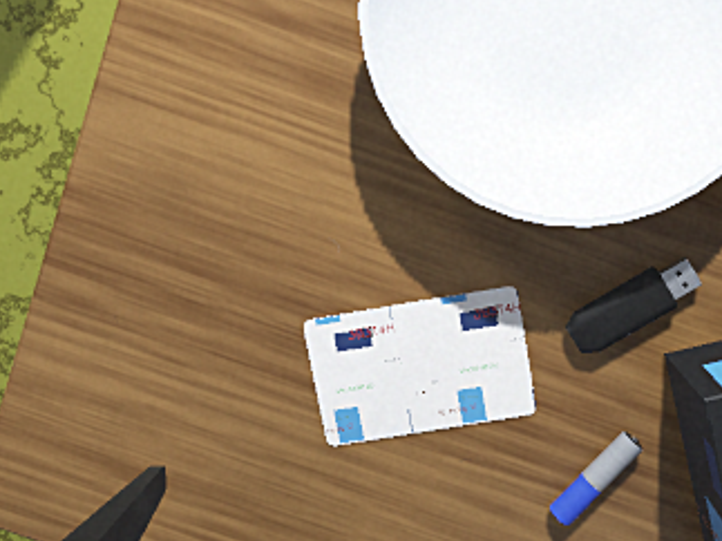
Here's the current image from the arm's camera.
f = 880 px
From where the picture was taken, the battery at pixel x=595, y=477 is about 34.9 cm away.
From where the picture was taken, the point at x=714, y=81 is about 30.6 cm away.
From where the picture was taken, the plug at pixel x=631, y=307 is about 33.2 cm away.
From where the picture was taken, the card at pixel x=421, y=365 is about 35.2 cm away.
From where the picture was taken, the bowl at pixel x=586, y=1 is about 31.3 cm away.
